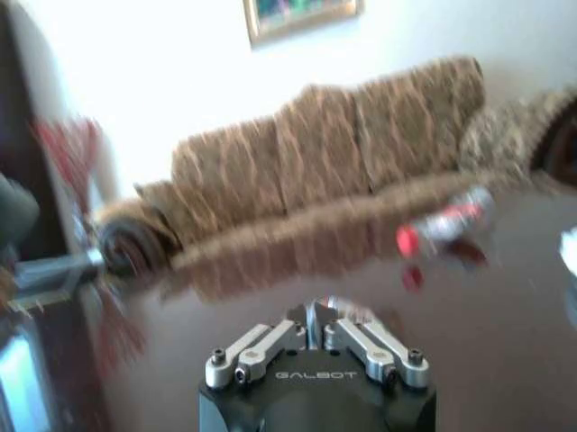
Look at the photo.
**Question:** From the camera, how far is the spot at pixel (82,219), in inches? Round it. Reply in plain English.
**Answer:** The distance from the camera to the spot at pixel (82,219) is 85 in.

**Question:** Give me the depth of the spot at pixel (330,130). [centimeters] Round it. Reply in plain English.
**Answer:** Looking through the camera, the spot at pixel (330,130) is about 182 cm away.

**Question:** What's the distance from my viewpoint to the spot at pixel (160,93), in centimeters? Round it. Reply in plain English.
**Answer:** The depth of the spot at pixel (160,93) is 220 cm.

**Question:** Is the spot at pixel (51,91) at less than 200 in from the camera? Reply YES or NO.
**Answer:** YES

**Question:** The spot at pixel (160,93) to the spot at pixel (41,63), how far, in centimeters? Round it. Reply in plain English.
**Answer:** The actual distance between the spot at pixel (160,93) and the spot at pixel (41,63) is close to 98 cm.

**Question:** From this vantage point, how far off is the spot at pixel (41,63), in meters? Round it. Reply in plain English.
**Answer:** The spot at pixel (41,63) is at a depth of 2.26 m.

